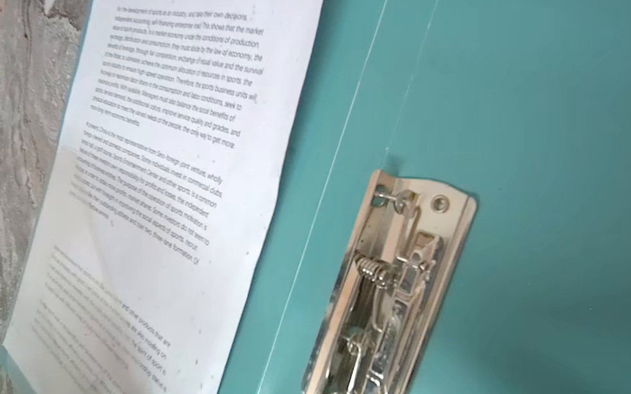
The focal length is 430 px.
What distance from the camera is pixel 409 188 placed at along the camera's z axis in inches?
5.97

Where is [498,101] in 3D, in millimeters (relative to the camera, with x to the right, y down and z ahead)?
(56, -27, 142)

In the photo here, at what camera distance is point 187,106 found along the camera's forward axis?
22.7 centimetres

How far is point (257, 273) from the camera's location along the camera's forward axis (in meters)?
0.18

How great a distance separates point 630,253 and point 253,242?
0.13 meters

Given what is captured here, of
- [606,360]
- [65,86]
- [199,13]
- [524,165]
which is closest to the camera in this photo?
[606,360]

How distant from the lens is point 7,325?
30.6 centimetres

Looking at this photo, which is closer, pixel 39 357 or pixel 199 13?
pixel 199 13

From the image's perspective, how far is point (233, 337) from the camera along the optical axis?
181 millimetres

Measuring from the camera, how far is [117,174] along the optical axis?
25.3 centimetres

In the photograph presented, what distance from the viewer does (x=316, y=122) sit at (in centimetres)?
17.9

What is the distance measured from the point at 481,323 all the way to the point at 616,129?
61 millimetres

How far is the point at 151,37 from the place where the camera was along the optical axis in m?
0.26

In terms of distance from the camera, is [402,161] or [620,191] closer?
[620,191]

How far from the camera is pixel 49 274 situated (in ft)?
0.92

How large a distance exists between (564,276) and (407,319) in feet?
0.15

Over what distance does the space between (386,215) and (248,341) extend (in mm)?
79

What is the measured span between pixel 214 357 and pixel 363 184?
0.10 metres

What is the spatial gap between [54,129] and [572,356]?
337 millimetres

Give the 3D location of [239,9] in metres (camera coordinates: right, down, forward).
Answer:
(-0.038, -0.084, 0.215)

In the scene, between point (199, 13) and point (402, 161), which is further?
point (199, 13)

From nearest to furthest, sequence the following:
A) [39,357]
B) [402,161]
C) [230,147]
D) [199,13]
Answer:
[402,161], [230,147], [199,13], [39,357]

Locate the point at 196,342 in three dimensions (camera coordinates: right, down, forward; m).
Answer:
(-0.056, 0.064, 0.193)
